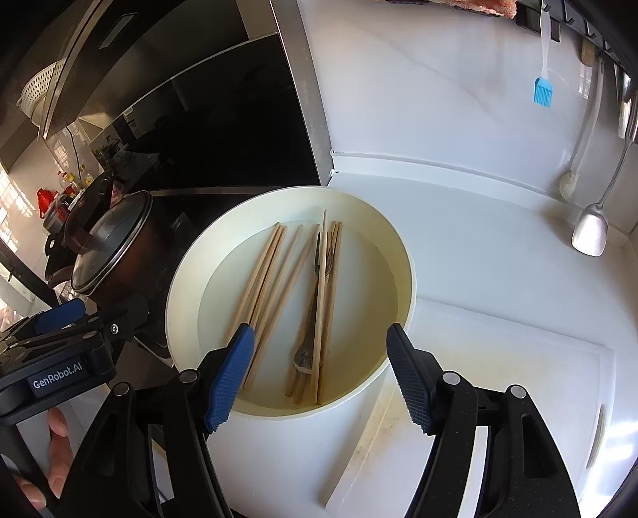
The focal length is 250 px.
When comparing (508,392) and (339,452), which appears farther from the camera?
(339,452)

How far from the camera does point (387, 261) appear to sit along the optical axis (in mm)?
295

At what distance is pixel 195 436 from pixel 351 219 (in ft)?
0.99

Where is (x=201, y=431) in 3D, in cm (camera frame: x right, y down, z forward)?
(-3.7, 4.9, 5.7)

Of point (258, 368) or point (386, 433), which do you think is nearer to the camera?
point (386, 433)

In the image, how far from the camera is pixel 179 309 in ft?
0.89

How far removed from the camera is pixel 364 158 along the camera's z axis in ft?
1.35

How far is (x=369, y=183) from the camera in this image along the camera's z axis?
420 millimetres

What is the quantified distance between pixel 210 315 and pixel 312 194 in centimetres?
21.3

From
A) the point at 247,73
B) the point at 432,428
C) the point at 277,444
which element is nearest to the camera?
the point at 432,428

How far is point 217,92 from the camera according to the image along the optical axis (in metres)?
0.29

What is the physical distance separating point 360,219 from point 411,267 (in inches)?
4.43

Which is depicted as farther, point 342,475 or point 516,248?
point 516,248

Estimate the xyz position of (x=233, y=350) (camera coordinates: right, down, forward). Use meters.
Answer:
(-0.035, 0.032, 0.091)

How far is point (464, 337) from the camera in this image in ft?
0.78

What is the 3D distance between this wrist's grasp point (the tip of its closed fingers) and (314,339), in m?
0.13

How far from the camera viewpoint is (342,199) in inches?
12.05

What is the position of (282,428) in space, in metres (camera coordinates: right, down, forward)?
(-0.042, 0.173, 0.228)

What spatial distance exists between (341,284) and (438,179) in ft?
0.91

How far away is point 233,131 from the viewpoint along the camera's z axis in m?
0.36

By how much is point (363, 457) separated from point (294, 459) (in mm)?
74

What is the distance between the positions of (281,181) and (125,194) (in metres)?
0.84

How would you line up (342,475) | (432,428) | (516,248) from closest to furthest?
(432,428) < (342,475) < (516,248)

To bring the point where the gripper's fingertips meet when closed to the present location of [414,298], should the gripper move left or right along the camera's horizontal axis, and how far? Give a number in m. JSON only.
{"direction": "right", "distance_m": 0.081}

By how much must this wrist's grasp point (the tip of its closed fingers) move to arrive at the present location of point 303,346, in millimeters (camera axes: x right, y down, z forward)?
(-19, 43, 122)

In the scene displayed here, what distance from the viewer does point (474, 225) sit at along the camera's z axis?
32.8 cm

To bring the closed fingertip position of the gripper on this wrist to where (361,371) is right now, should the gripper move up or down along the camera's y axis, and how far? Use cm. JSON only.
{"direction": "down", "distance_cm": 6.4}
